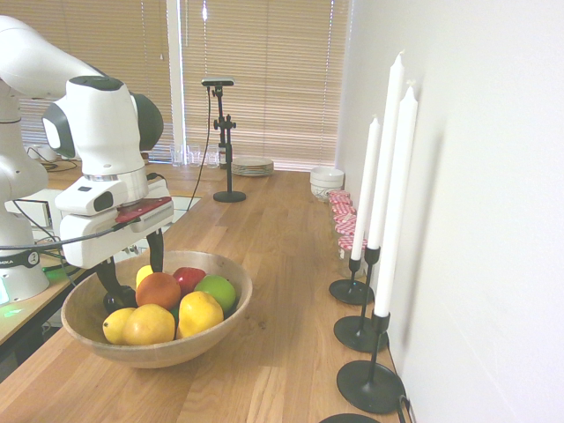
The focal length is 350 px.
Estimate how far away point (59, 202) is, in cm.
47.9
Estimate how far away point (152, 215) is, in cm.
59.7
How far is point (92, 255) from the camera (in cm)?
49.9
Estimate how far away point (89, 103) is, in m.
0.461
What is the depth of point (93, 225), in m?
0.498
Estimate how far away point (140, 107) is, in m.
0.591
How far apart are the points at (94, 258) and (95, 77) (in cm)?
25.8
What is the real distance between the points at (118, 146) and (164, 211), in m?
0.163
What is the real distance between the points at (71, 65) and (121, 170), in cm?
30.5
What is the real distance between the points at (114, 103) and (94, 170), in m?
0.099
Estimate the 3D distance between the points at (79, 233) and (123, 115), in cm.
17.4
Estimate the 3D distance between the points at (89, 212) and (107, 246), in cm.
7.1
